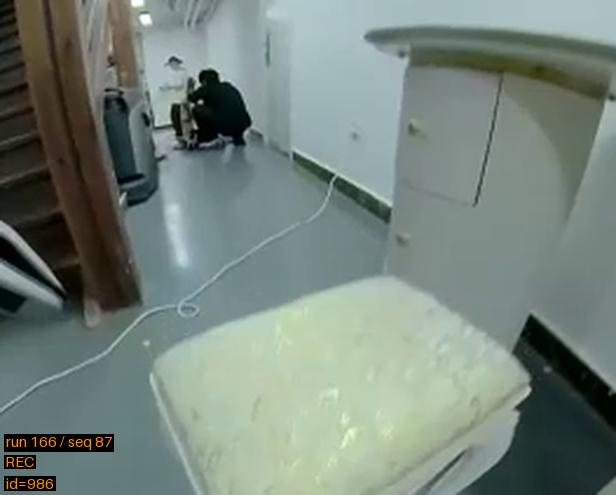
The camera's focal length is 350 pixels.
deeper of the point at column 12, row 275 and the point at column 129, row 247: the point at column 129, row 247
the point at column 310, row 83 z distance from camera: 262.9 cm
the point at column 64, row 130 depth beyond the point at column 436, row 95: 33.6 cm
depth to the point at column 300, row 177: 269.8 cm
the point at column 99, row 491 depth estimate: 57.5 cm
